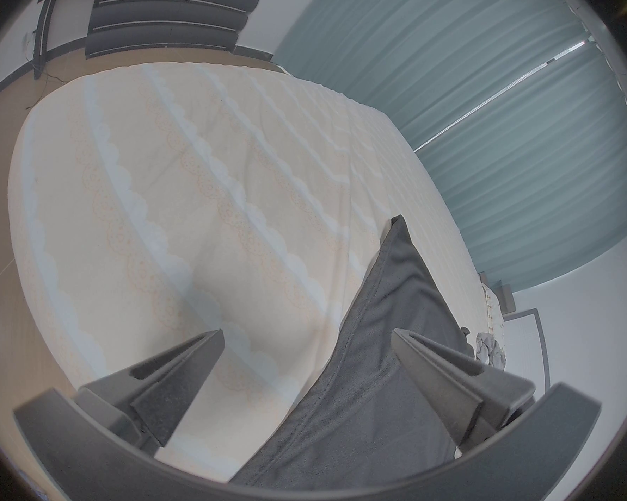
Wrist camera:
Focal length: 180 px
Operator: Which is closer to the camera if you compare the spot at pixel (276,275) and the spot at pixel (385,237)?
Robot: The spot at pixel (276,275)
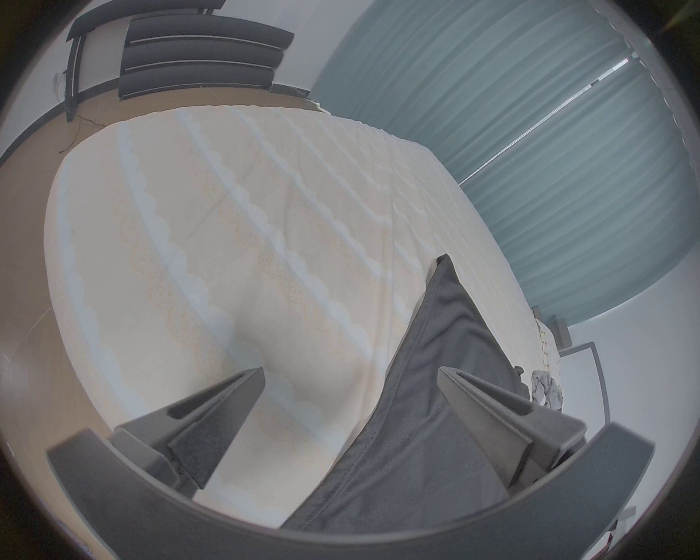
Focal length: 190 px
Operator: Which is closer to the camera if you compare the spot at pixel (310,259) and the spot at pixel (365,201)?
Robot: The spot at pixel (310,259)
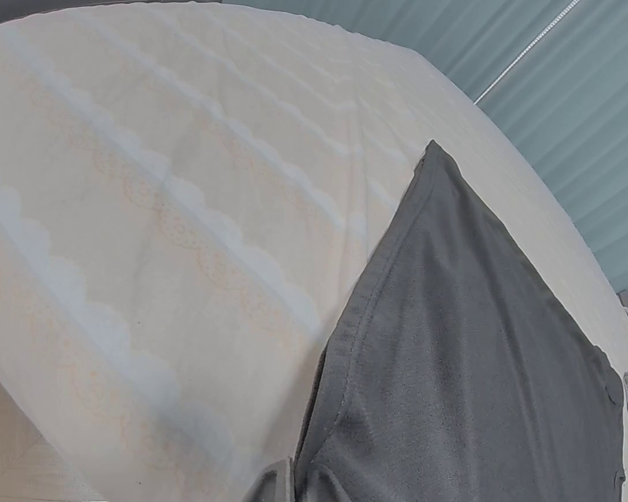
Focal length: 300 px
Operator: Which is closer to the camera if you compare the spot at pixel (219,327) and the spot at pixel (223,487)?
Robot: The spot at pixel (223,487)
